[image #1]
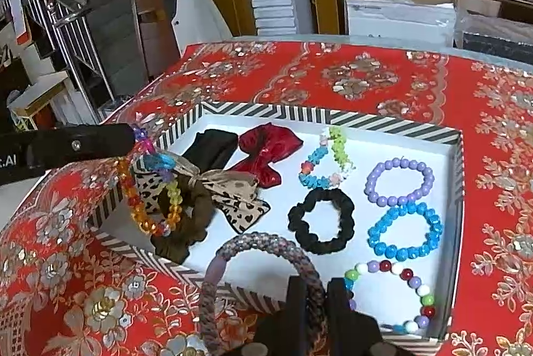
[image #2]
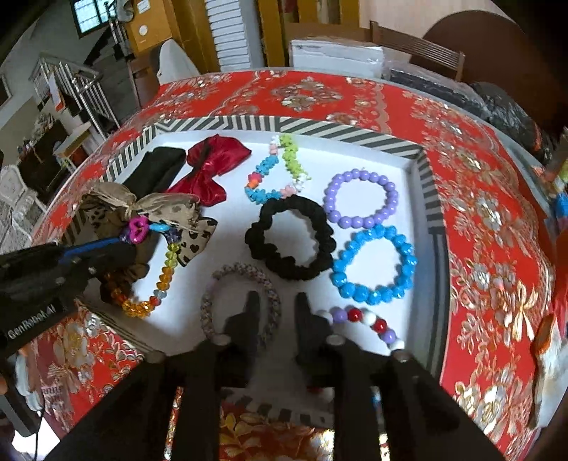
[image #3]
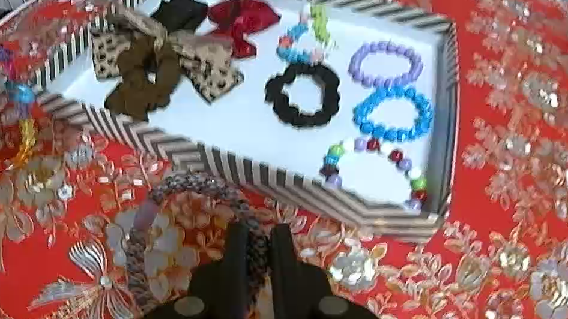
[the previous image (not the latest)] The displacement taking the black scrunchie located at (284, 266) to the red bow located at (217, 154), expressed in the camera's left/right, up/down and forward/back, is 6.3 centimeters to the left, 10.3 centimeters up and 5.6 centimeters forward.
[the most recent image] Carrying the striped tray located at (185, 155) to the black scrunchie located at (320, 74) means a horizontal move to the right in the frame.
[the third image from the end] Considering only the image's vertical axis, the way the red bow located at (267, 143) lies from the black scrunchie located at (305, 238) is up.
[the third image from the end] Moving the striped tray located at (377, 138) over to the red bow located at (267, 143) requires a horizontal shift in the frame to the left.
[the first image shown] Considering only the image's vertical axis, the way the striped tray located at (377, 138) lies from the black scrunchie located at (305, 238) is up.
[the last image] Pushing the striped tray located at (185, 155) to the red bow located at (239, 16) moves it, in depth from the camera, farther
